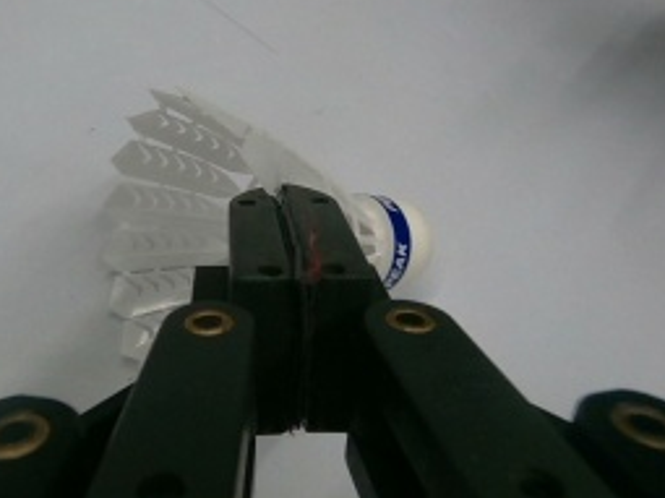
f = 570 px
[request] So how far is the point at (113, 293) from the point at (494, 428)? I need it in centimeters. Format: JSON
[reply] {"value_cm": 10.0}
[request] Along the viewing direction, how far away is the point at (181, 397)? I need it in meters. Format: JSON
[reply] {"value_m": 0.062}
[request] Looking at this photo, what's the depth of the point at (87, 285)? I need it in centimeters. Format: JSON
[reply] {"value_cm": 13.3}
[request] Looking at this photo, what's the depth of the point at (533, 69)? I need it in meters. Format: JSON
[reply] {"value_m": 0.233}
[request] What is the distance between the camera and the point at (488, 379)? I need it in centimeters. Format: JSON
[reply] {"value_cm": 7.1}
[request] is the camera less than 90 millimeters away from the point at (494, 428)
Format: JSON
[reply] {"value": true}
